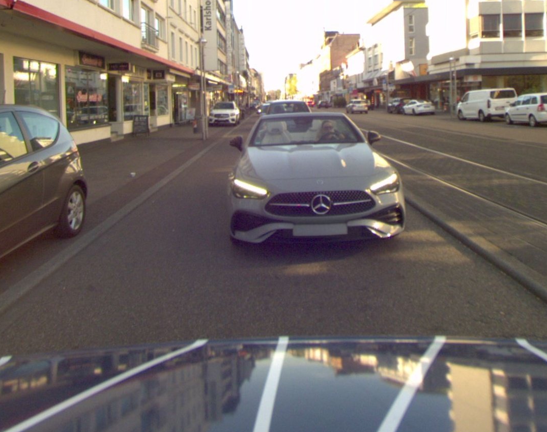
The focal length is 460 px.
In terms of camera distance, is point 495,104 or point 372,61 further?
point 372,61

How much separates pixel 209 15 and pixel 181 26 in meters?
10.5

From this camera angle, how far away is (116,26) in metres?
18.2

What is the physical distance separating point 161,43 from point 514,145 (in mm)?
20062

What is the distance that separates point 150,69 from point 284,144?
17281 mm

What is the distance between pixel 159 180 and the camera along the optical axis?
33.5 feet

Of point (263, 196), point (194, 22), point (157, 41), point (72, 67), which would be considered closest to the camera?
point (263, 196)

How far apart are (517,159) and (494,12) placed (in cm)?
2947

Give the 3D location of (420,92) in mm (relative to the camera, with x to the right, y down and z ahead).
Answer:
(18389, -15255, 55334)

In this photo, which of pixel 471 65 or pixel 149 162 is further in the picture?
pixel 471 65

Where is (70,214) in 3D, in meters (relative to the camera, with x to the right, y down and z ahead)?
(-2.37, -0.06, 5.63)

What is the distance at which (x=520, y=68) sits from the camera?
3367 centimetres

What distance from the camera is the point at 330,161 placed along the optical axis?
5.32 m

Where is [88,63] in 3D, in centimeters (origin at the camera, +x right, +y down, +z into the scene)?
(-642, -523, 1543)

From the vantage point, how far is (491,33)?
1368 inches

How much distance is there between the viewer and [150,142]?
1911 centimetres

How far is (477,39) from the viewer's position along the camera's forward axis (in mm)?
35294

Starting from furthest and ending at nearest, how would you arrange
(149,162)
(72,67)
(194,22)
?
(194,22), (72,67), (149,162)

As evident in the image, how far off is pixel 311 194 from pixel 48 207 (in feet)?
9.13

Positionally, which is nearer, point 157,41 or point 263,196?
point 263,196

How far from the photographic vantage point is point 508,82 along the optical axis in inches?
1641

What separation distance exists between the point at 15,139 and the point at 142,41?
1954cm

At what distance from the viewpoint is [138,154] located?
1516cm
